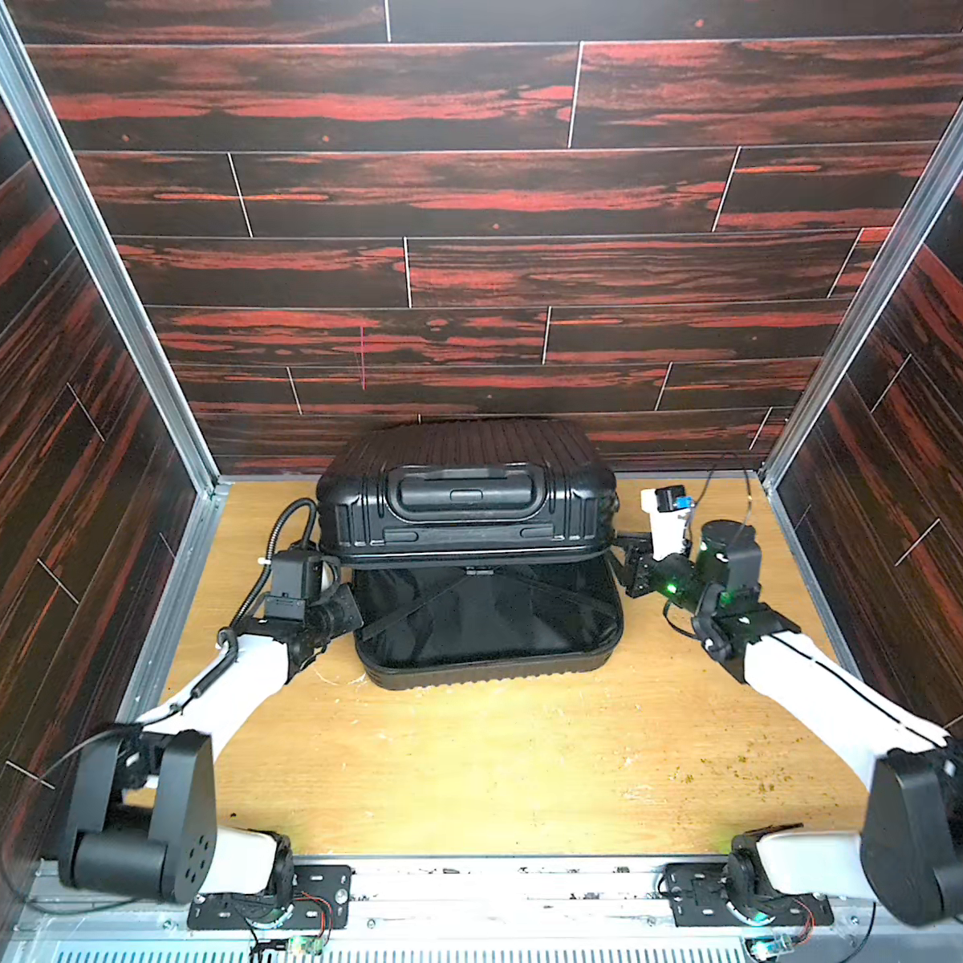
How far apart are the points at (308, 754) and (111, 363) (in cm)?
69.6
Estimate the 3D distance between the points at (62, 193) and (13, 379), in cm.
28.5
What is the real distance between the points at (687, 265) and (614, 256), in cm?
11.8
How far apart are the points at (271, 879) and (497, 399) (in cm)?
80.8
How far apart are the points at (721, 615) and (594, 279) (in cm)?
55.2
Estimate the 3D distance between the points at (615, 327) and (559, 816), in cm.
76.5
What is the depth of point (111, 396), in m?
0.946
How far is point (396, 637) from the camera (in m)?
0.980
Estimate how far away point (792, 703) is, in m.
0.568
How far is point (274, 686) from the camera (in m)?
0.613
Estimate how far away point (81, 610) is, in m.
0.863
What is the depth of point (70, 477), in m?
0.834
